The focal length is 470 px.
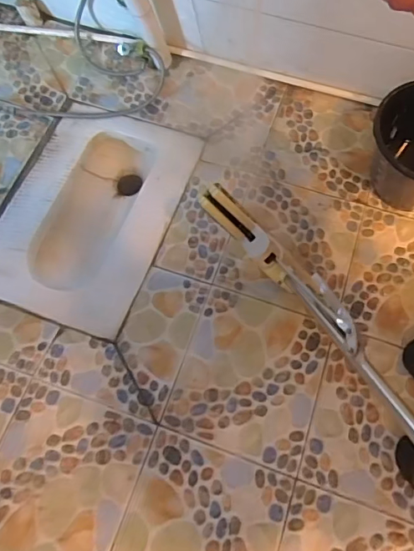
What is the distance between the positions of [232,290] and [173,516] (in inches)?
17.08

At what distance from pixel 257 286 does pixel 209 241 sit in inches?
6.56

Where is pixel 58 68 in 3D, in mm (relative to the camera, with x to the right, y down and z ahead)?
(-446, -634, 1399)

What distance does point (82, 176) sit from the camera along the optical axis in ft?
4.587

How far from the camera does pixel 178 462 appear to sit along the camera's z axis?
1.126 meters

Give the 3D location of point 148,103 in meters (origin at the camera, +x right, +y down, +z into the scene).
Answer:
(-0.168, -0.509, 1.334)

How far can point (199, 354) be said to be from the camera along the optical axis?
1159 mm

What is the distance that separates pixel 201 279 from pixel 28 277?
0.418m

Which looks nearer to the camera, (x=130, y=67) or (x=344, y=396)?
(x=344, y=396)

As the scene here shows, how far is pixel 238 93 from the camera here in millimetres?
1296

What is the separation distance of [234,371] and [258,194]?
1.367 ft

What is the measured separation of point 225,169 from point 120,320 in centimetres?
44.5

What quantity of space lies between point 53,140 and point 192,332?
0.673m

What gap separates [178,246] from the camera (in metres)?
1.238

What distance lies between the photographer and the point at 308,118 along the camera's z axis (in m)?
1.238

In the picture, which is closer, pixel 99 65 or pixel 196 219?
pixel 196 219

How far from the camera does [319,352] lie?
3.653 ft

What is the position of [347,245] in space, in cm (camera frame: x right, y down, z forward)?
(34.8, -8.4, 114.8)

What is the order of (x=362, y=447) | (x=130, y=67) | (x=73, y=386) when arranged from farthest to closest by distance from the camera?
(x=130, y=67) → (x=73, y=386) → (x=362, y=447)

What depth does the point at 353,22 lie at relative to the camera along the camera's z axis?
0.952 meters

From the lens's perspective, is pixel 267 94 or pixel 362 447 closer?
pixel 362 447

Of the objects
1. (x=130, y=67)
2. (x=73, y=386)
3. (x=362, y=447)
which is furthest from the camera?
(x=130, y=67)

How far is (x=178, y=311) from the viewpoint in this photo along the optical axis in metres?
1.192
